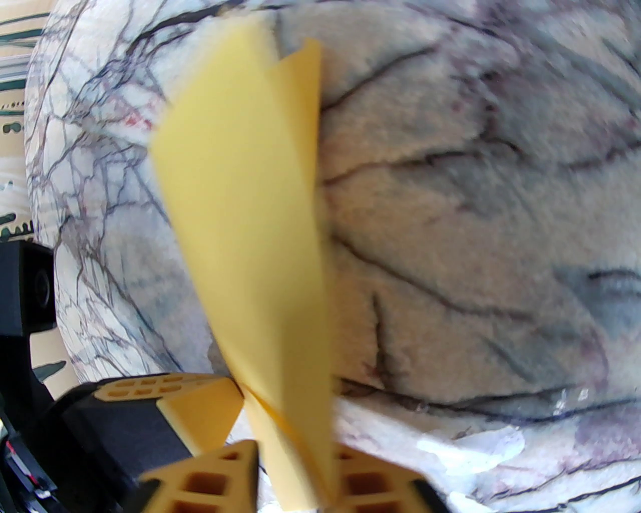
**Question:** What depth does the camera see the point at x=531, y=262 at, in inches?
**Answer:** 2.4 in

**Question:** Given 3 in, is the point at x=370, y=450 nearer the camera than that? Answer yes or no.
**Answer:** no

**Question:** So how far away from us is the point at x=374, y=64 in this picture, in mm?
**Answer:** 71 mm

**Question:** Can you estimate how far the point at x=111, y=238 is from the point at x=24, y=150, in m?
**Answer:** 0.476 m

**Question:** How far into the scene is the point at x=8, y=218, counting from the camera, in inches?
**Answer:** 16.7 in

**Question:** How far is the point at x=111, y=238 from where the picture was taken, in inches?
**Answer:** 7.5 in

